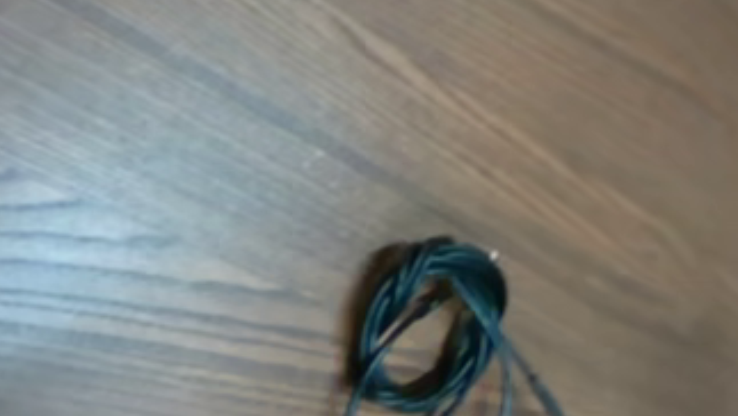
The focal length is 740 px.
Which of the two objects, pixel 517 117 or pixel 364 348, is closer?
pixel 364 348

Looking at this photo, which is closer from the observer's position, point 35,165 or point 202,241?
point 35,165

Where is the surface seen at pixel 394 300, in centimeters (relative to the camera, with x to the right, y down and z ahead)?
(1.4, 5.4, 42.7)

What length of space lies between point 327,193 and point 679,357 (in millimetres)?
334

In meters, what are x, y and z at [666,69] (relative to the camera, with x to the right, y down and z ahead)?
(0.234, -0.108, 0.591)

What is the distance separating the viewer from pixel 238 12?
0.41 metres

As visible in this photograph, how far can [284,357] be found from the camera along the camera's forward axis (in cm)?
40.8

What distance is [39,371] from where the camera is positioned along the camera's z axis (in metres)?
0.34

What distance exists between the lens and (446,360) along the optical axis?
1.522ft

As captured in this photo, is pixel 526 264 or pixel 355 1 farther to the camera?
pixel 526 264

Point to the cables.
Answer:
[428, 366]

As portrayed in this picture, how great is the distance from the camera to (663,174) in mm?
582

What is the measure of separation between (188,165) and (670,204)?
1.265 feet

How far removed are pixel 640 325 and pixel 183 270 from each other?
13.97 inches

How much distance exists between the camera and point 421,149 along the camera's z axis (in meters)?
0.47

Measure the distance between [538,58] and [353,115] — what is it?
0.16 meters

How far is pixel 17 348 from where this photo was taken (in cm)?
34.1

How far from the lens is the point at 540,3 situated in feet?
1.72
